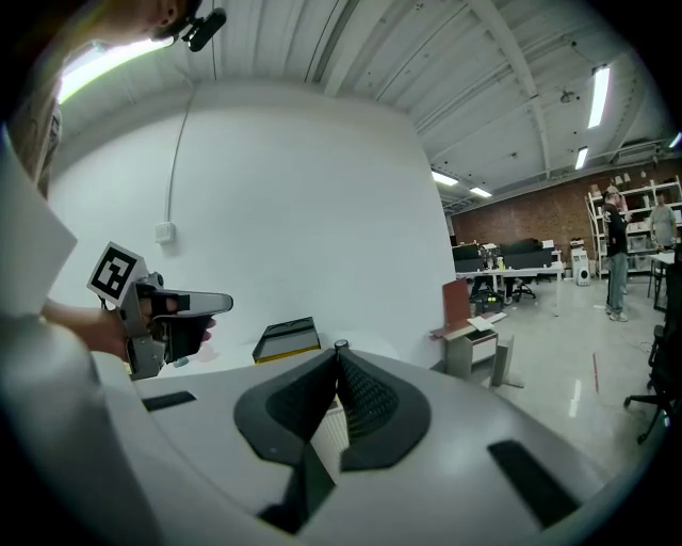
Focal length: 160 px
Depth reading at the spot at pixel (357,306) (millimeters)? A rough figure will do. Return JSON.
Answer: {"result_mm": 893}
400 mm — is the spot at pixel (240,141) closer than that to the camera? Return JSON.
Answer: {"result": false}
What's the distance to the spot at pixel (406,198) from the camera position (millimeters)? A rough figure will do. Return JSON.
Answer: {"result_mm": 1121}
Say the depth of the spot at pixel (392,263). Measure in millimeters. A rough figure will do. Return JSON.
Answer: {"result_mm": 1014}
